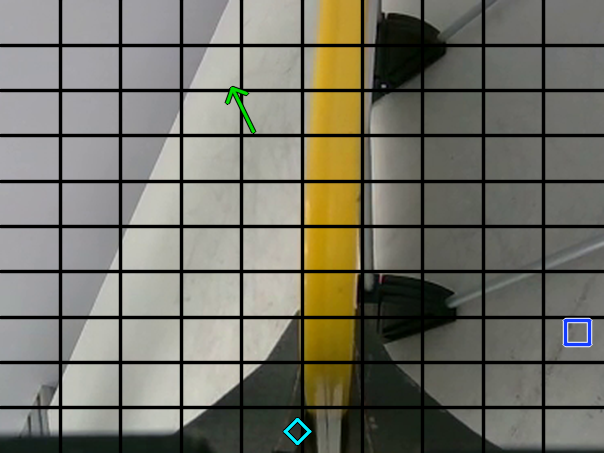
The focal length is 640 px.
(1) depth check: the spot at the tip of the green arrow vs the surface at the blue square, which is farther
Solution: The spot at the tip of the green arrow
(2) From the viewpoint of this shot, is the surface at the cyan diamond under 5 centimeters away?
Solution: No
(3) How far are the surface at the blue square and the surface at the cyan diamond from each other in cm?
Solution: Roughly 15.4 centimeters
